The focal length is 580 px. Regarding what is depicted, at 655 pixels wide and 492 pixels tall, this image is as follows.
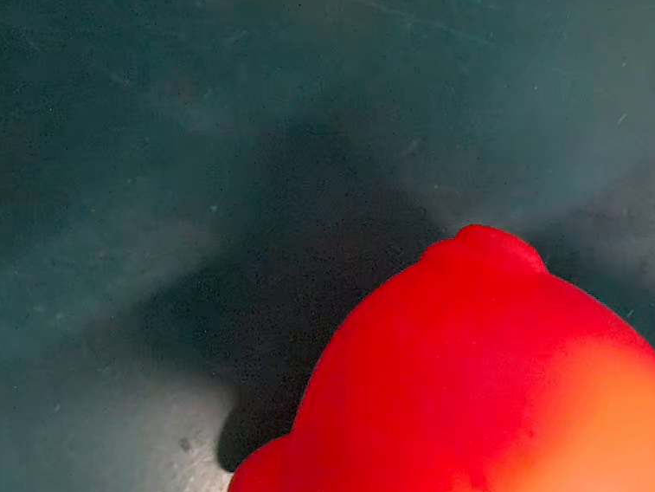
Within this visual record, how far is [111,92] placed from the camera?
164 millimetres

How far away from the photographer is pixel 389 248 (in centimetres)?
19.1

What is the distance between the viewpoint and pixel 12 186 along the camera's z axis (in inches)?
6.42

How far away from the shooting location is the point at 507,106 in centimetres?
19.2

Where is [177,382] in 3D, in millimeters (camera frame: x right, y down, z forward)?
(-40, 37, 183)

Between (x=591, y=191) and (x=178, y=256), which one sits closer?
(x=178, y=256)

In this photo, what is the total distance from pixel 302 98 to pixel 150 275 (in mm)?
62

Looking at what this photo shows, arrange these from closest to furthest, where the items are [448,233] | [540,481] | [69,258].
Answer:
[540,481] → [69,258] → [448,233]

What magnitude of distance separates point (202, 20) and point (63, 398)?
100mm

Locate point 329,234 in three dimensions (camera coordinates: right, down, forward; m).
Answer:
(0.002, -0.003, 0.185)

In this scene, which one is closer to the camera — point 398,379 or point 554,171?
point 398,379

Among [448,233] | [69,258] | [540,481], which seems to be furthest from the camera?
[448,233]

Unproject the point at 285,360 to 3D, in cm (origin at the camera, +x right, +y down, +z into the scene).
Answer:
(-1.1, 3.4, 19.0)

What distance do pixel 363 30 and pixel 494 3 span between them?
46mm

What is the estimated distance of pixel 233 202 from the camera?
0.176 m

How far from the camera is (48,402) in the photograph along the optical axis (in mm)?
175

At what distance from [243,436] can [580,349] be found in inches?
4.47

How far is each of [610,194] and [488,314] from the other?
0.121m

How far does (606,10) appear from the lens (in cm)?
19.4

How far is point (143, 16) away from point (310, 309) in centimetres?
8.6

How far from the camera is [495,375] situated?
0.376 ft

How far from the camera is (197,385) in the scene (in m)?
0.184
